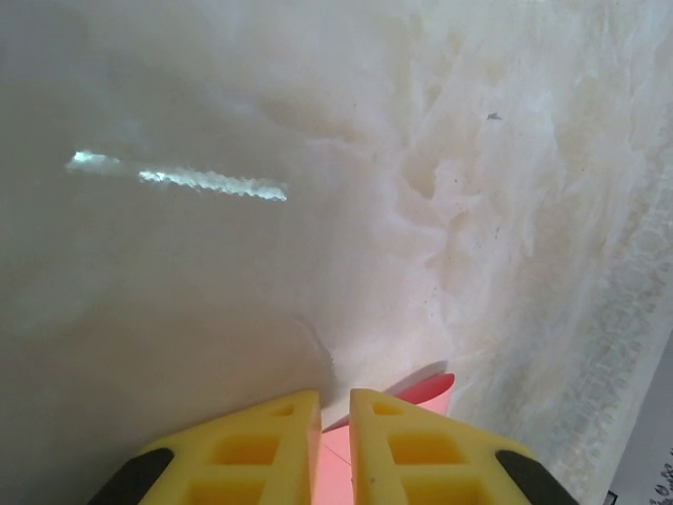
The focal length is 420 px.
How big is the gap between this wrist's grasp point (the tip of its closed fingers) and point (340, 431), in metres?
0.01

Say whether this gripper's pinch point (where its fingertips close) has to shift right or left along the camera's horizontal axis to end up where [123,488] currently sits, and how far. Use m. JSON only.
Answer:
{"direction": "left", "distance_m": 0.028}

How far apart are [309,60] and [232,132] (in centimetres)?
1.8

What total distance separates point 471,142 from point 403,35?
3.6cm

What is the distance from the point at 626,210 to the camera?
212 mm

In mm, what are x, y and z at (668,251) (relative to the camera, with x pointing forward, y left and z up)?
(324, -268, 3)

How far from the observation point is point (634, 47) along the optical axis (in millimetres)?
156

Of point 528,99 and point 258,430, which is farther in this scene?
point 528,99

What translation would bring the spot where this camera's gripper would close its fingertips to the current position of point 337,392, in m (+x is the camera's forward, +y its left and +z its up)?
(0.003, -0.001, 0.002)

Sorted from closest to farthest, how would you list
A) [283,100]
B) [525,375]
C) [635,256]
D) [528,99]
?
[283,100]
[528,99]
[525,375]
[635,256]

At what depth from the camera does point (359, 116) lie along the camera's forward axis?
0.08 meters

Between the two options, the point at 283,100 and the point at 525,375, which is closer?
the point at 283,100

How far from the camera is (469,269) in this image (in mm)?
122

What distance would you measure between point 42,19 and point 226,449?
0.07 meters

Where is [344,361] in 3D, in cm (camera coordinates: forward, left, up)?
(9.6, -0.3, -2.4)

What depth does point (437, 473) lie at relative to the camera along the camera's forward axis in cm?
5.9

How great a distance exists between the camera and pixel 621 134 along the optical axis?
17.5 centimetres

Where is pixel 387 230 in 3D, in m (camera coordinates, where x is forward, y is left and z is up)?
(0.092, -0.013, 0.006)

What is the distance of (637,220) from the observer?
23.4 cm

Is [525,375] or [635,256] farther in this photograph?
[635,256]

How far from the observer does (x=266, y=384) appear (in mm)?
82

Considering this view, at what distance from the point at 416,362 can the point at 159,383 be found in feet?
0.24

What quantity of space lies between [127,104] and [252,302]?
0.04 m

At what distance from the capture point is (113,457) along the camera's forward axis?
0.07 m

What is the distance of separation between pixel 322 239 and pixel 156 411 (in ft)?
0.14

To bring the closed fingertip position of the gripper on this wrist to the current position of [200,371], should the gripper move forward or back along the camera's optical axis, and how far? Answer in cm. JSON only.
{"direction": "back", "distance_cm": 2.3}

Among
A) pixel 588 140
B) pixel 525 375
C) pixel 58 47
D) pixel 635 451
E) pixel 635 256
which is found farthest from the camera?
pixel 635 451
